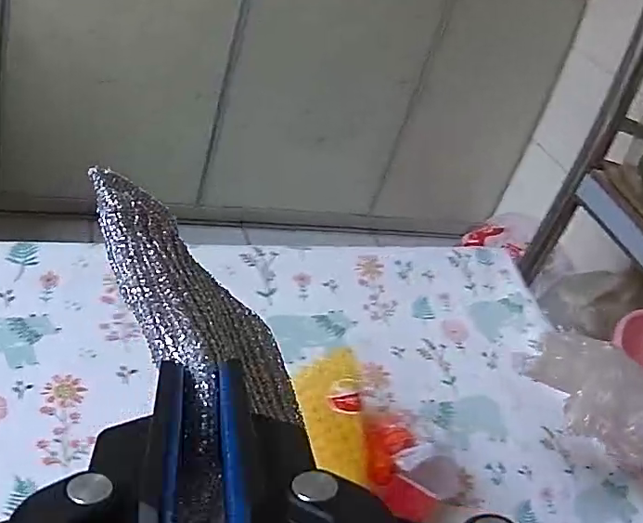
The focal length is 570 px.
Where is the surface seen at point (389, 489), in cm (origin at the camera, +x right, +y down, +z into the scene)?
(3.3, 10.0, 24.0)

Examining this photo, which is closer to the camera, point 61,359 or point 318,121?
point 61,359

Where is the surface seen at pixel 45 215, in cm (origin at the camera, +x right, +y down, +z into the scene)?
(-53.7, -8.8, 102.7)

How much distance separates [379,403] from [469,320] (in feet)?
0.400

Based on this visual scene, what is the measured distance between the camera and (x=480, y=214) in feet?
4.707

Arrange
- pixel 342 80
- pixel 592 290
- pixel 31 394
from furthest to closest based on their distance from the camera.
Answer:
pixel 342 80 > pixel 592 290 > pixel 31 394

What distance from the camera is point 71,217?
1.049 m

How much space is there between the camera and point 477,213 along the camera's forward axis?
142.5 cm

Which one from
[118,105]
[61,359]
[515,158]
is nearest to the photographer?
[61,359]

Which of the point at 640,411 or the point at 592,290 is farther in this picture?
the point at 592,290

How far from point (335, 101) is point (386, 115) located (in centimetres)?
12.2

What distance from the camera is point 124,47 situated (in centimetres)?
85.7

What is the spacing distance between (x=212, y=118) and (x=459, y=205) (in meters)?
0.673

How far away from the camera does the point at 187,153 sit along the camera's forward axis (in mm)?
1038

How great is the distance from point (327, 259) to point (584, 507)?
244 millimetres

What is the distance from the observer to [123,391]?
273 mm

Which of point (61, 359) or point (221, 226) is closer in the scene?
point (61, 359)

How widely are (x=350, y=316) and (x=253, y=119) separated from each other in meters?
0.742

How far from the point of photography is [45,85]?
0.847 meters

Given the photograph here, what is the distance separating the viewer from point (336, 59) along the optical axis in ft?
3.321

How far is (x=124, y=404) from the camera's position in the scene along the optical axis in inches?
10.52

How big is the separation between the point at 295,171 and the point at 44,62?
0.538m

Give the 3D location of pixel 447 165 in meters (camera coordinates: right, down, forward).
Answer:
(0.294, -0.213, 1.281)
